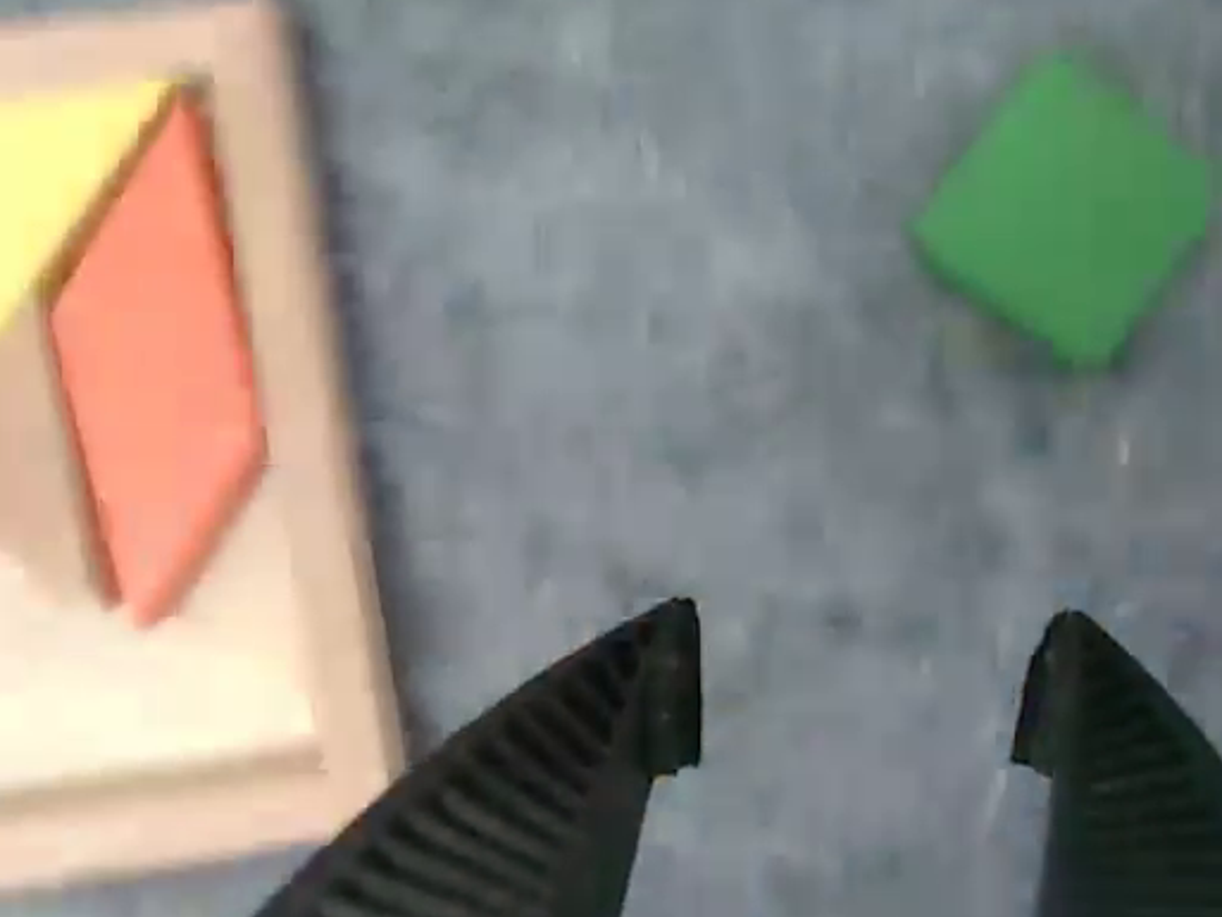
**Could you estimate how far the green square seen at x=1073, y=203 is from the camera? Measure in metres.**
0.160 metres

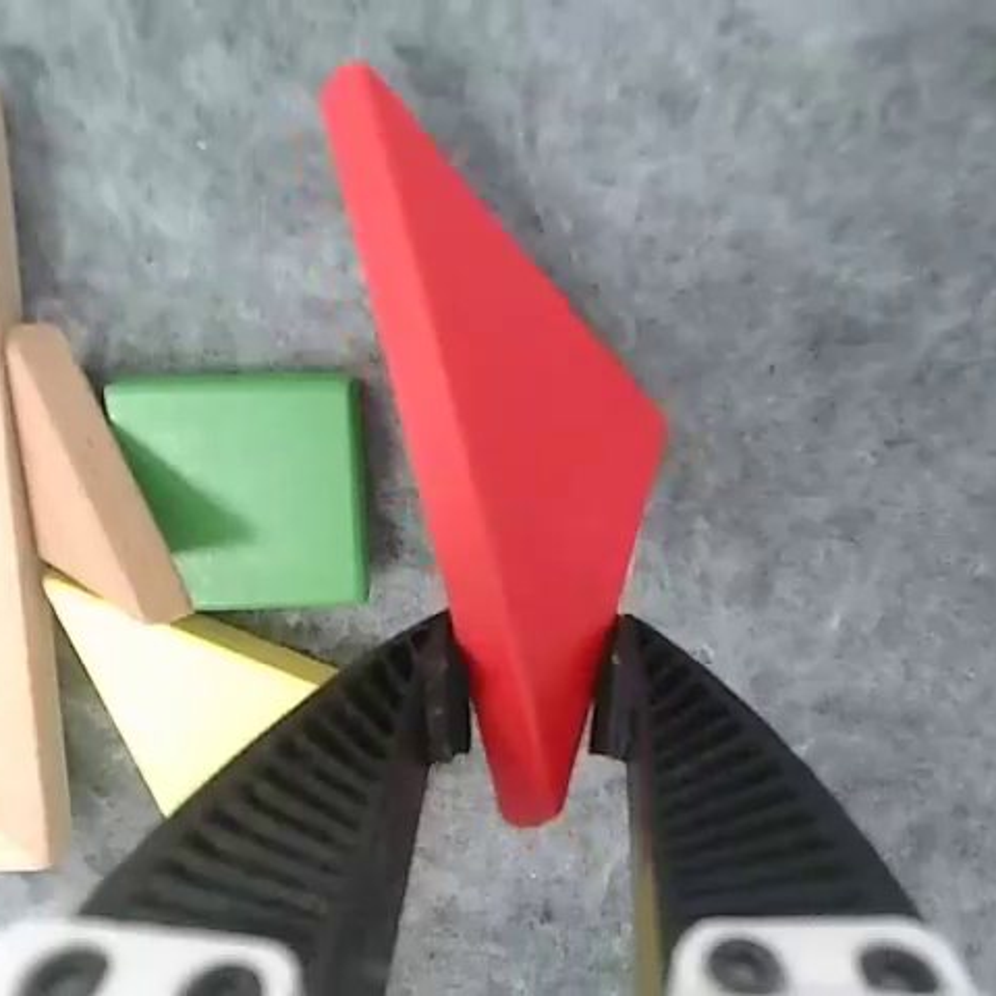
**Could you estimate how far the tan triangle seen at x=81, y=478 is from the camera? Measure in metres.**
0.134 metres

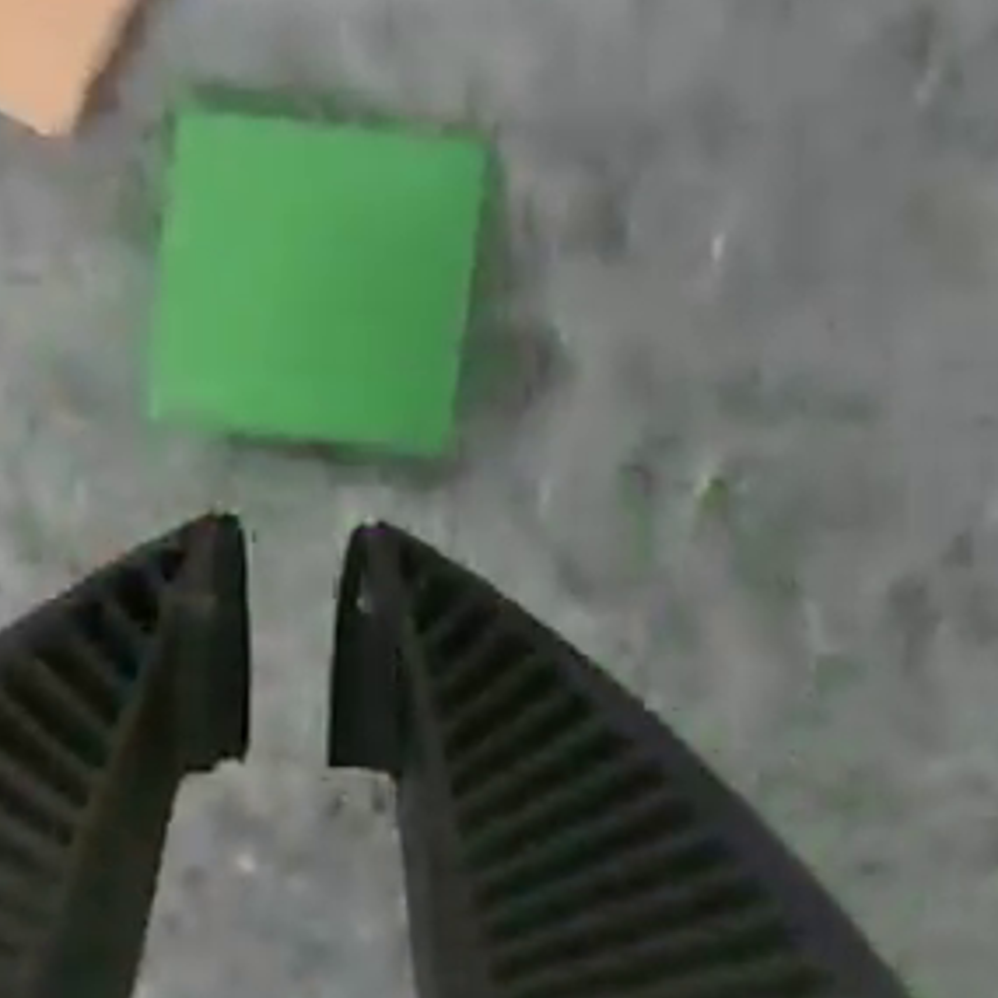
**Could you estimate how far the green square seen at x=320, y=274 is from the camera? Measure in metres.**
0.180 metres

